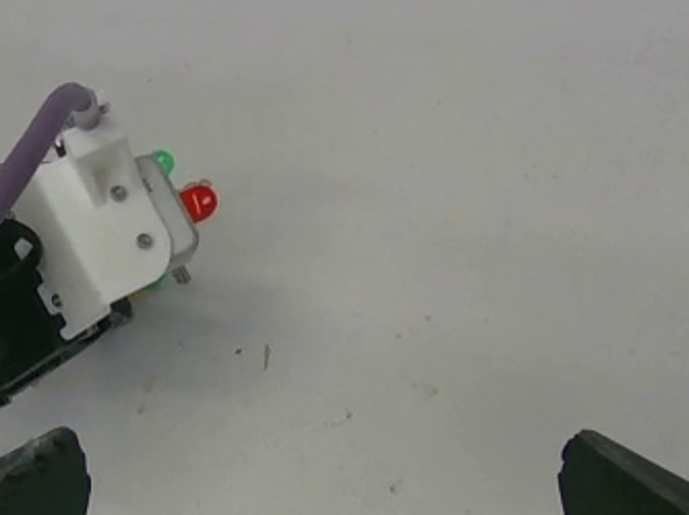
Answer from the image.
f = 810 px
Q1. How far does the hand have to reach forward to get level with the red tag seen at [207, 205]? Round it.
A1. 28 cm more.

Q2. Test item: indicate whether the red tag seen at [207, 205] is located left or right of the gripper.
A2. My answer: left.

